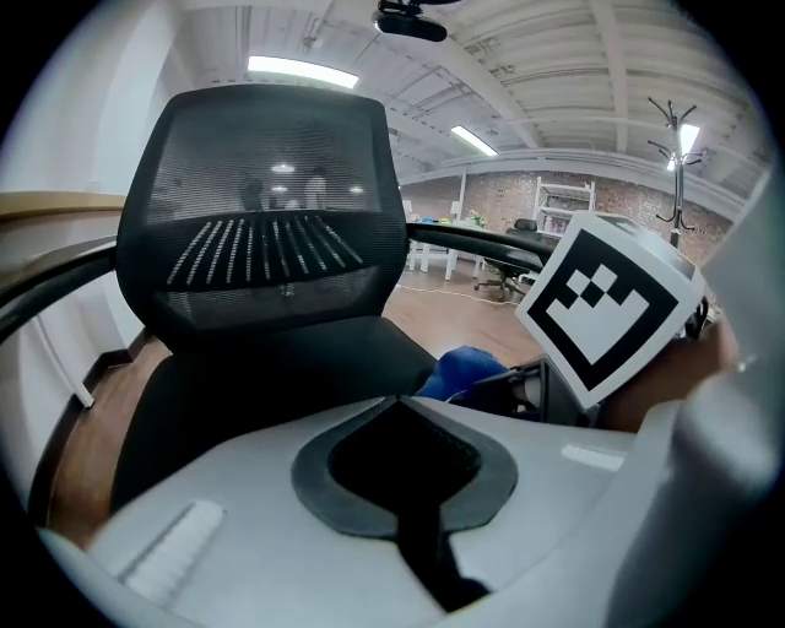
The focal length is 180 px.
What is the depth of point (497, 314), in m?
1.727
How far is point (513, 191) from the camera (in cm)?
345.2
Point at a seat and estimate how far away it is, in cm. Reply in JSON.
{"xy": [265, 302], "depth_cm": 28.5}
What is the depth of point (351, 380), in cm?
25.7
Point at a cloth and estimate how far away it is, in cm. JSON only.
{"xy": [461, 367], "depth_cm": 19.7}
